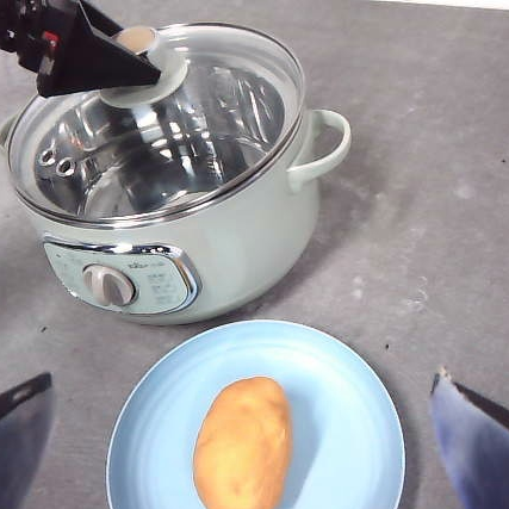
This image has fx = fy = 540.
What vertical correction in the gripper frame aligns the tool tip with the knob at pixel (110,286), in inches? down 2.7 in
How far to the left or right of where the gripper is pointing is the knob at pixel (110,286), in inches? left 3.8 in
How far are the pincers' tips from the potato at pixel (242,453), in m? around 0.207 m
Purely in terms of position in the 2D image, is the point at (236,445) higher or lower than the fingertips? lower
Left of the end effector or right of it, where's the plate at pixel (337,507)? right
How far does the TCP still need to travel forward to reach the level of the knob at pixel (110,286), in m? around 0.246 m
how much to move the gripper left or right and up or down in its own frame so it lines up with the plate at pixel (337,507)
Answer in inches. right 2.4 in, then down 7.4 in
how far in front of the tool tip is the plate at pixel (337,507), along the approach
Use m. around 0.158 m
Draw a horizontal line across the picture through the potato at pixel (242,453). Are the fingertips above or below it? above
